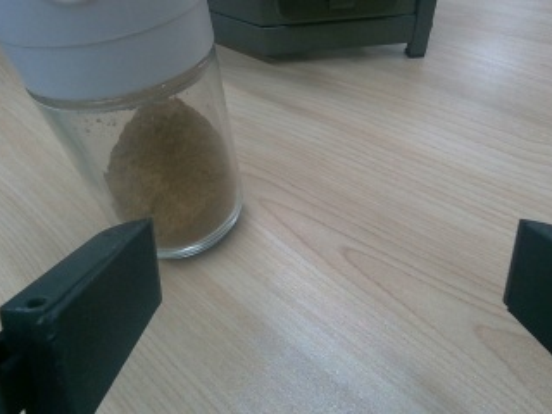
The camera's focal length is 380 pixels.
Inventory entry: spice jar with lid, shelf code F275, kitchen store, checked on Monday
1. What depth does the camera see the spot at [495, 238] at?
About 0.136 metres.
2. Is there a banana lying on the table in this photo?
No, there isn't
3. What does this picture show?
A clear jar with a pale lid and brown powder inside stands on a light wood-grain surface, with dark gripper fingers at the sides and part of a dark object behind.
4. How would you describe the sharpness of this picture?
Slightly soft and grainy
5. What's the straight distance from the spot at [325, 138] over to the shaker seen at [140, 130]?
About 0.113 metres.
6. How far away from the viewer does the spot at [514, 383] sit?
About 0.100 metres.
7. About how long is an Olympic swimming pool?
An Olympic swimming pool is 50 metres long.
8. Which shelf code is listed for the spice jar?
The spice jar's shelf code is F275.
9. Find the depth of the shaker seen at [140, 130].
About 0.098 metres.
